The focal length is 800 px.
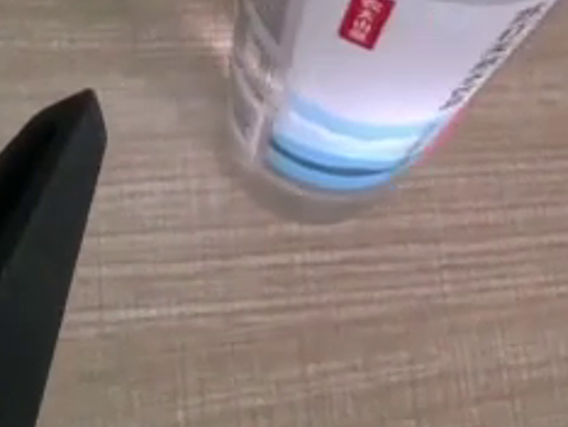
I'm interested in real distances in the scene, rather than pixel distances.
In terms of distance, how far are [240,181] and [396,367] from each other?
2.86 inches

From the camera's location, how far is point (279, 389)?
0.768ft

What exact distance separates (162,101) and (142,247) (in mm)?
45

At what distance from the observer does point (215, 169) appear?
0.801ft

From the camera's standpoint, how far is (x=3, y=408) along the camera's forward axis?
88 mm

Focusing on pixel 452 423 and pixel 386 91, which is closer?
pixel 386 91

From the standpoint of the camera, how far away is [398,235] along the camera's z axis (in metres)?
0.247

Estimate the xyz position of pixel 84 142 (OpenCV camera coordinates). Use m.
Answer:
(-0.028, -0.010, 0.113)

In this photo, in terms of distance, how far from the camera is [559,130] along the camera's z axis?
26.1 cm

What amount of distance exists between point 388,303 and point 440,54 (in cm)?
12.7

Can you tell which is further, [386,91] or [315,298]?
[315,298]

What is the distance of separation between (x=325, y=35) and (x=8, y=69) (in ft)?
0.468

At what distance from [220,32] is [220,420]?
118 mm

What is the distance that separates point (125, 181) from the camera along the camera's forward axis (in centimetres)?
24.0

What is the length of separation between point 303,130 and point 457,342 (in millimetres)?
104

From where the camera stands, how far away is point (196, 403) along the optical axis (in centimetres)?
23.1

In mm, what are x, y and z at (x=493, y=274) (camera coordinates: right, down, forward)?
(67, 19, 248)

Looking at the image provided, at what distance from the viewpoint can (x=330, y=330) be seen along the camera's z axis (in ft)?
0.784

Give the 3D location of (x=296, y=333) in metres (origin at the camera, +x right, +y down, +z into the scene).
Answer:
(0.004, 0.035, 0.238)

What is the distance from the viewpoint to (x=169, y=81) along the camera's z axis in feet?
0.812
